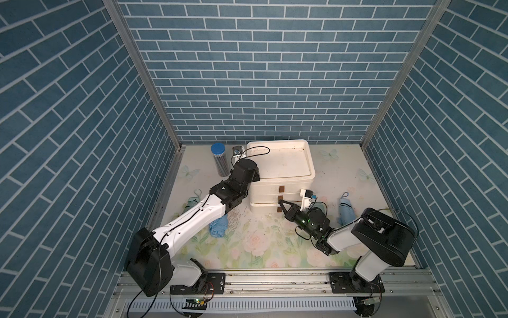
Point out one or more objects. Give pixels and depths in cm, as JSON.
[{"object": "pencil tube blue lid", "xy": [218, 149], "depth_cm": 93.3}]
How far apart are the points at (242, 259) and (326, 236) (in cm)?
36.0
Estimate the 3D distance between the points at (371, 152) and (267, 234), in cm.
82.7
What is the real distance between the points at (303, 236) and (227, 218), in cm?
36.0
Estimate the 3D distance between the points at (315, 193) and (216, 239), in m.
0.536
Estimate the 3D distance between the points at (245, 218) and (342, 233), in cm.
47.0
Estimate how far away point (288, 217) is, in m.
0.756
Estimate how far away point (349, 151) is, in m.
1.225
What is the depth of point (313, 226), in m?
0.683
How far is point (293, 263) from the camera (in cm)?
80.7
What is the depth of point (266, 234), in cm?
87.9
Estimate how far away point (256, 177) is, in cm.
72.4
